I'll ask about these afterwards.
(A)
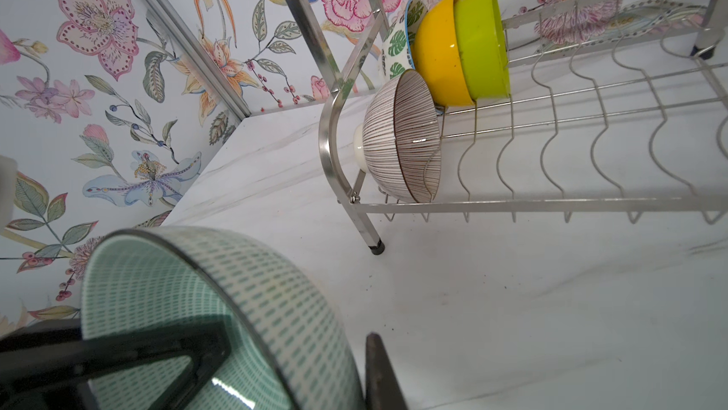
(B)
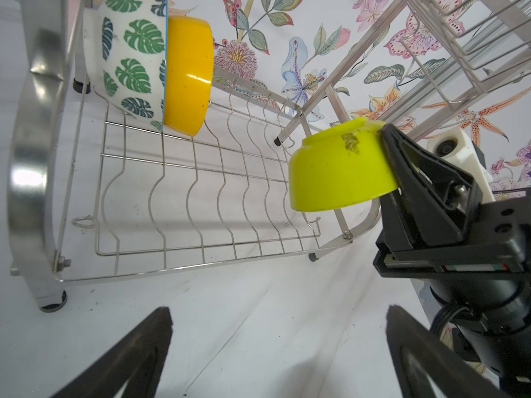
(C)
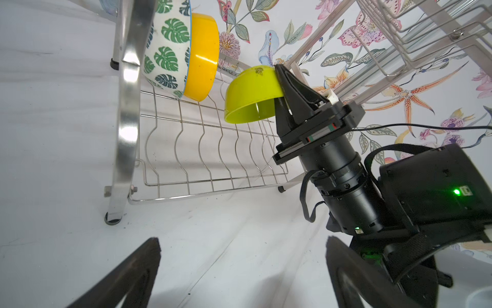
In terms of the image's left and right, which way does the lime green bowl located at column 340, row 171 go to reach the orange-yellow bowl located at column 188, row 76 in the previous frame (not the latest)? left
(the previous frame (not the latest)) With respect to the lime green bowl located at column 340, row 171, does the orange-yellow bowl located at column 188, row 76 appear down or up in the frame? up
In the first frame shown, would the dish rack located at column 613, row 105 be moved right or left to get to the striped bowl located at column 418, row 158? left
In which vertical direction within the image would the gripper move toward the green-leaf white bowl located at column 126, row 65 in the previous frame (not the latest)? up
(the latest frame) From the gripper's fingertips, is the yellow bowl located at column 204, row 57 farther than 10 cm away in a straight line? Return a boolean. True
